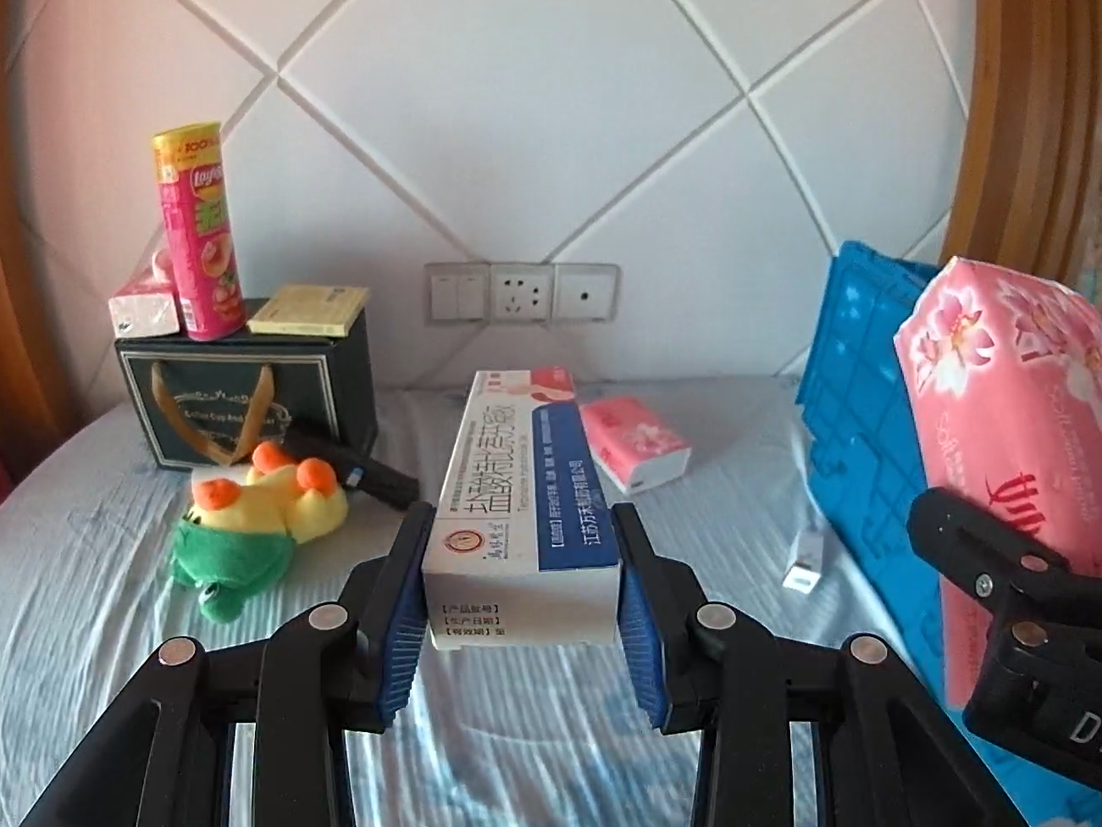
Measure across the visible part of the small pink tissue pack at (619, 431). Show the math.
Real span ≈ 12.5 cm
Edges: (590, 402), (668, 480)
Apparent span = √((668 - 590)² + (480 - 402)²) = 110 px
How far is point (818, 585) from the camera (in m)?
0.424
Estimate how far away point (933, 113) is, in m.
0.567
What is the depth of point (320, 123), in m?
0.515
